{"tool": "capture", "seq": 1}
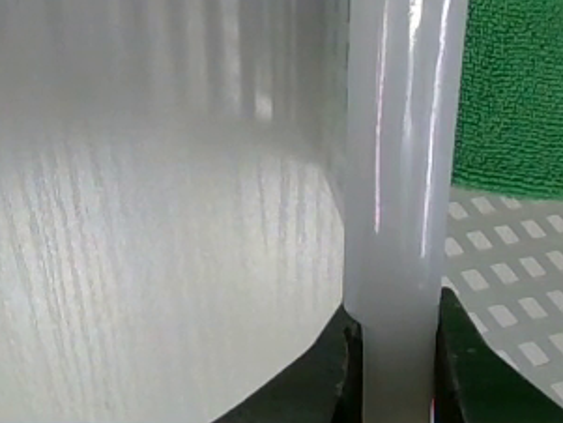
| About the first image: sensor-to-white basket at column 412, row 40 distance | 9.3 cm. |
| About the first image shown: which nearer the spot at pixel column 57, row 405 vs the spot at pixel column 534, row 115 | The spot at pixel column 534, row 115. |
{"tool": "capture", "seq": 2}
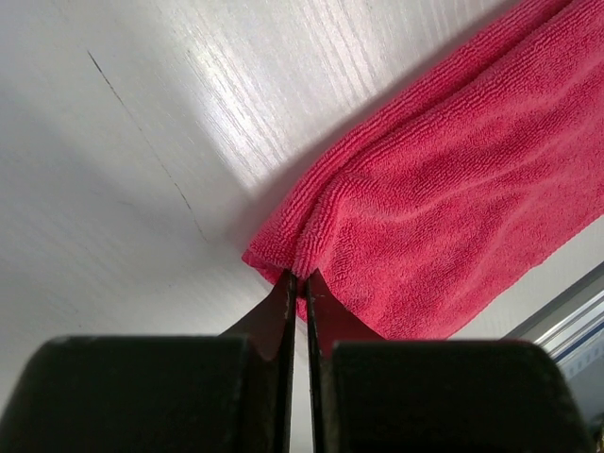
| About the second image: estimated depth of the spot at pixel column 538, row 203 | 19.8 cm. |
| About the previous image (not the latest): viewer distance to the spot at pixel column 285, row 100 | 20.2 cm. |
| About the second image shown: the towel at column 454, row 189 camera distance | 15.6 cm. |
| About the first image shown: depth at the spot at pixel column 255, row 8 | 18.9 cm. |
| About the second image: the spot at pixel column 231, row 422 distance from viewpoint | 3.1 cm. |
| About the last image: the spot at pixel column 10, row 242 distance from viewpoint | 11.4 cm. |
